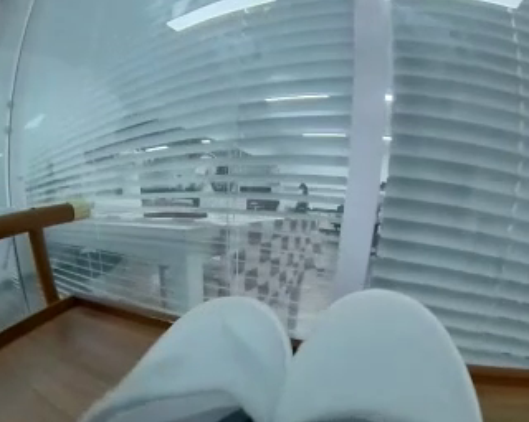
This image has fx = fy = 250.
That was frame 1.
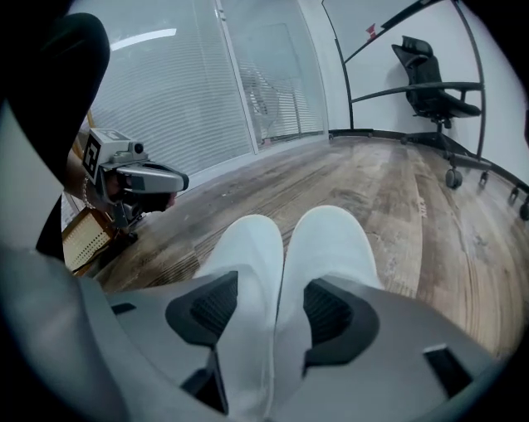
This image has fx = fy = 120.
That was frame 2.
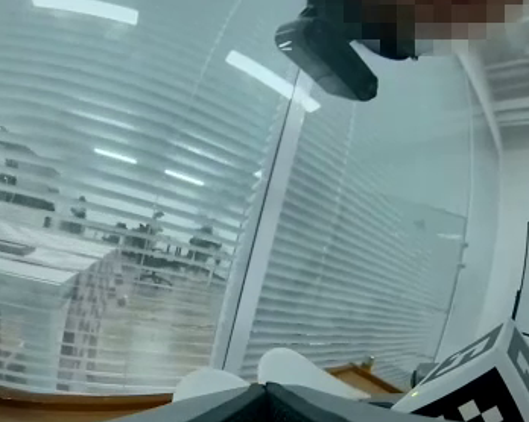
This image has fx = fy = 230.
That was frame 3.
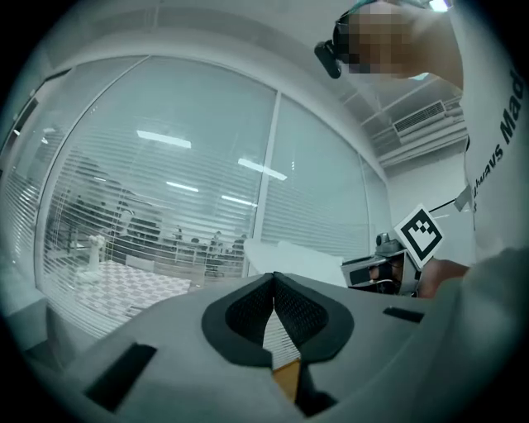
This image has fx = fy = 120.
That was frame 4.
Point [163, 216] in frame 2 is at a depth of 41.6 cm.
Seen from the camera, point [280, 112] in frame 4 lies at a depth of 70.1 cm.
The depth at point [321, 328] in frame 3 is 45.0 cm.
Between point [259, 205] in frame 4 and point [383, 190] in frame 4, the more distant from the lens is point [383, 190] in frame 4.
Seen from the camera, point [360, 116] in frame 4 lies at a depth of 150.1 cm.
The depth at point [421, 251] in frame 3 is 68.3 cm.
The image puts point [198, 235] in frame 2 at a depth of 27.3 cm.
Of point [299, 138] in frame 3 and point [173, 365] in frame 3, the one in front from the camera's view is point [173, 365] in frame 3.
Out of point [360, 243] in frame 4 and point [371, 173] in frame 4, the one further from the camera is point [371, 173] in frame 4.
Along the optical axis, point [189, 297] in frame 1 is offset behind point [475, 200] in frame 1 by 15.8 cm.
